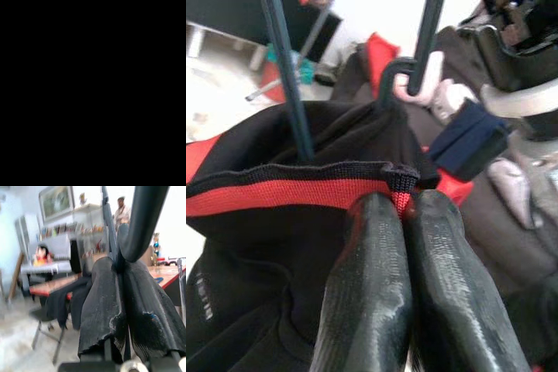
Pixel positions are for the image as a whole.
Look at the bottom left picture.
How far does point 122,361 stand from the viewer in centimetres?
6.9

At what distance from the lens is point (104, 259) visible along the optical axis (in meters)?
0.086

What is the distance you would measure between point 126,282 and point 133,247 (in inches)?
0.64

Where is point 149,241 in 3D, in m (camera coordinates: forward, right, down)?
(0.064, 0.024, -0.016)

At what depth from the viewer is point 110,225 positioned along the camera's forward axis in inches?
4.13

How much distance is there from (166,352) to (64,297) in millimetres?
846

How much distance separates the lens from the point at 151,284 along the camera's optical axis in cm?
6.5

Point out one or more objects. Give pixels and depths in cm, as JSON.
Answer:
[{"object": "hook", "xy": [144, 220], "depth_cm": 5.6}]

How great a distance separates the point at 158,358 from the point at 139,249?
45 mm

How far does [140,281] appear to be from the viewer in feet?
0.218

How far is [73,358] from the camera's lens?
1278 millimetres

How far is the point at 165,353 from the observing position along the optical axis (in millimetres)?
59

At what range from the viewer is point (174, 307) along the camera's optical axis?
0.062 meters

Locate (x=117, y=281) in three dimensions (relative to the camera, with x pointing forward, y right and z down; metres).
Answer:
(0.069, 0.011, 0.001)
